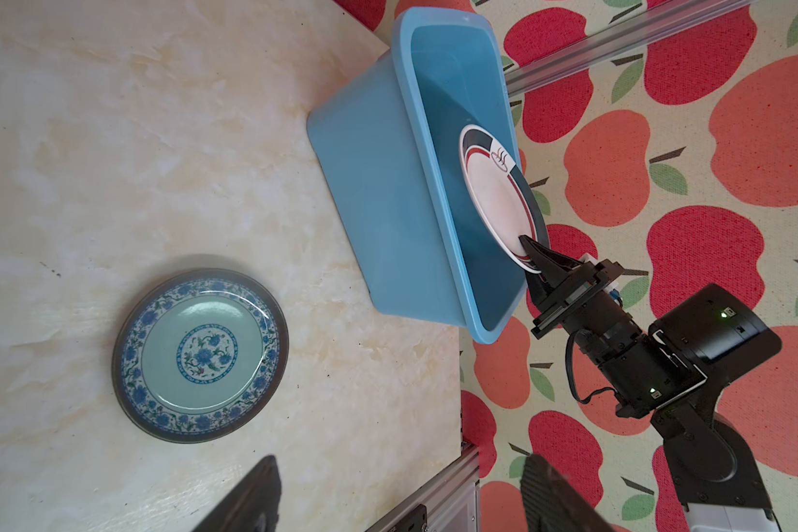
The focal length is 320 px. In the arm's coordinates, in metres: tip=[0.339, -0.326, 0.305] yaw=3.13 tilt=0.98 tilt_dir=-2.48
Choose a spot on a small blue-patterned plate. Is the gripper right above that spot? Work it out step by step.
Small blue-patterned plate: at (202, 341)
Spot straight below the gripper: (142, 367)
Offset right in the picture ≈ 0.047 m
Offset up in the picture ≈ 0.017 m
Picture right, in the arm's axes = (cos(yaw), sin(yaw)) = (cos(3.13), sin(3.13)) = (-1.000, 0.012)
Picture up, in the arm's axes = (-sin(yaw), cos(yaw)) = (-0.012, -1.000)
Move = offset right × picture right + offset up × picture up = 0.047 × (-1.000, 0.012) + 0.017 × (-0.012, -1.000) = (-0.047, -0.016) m
Goal = tip + move = (0.339, -0.326) + (-0.047, -0.016) = (0.292, -0.342) m
Length of the move = √((-0.047)² + (-0.016)²) = 0.050 m
Lined up (within 0.02 m)? 0.050 ≥ 0.02, so no
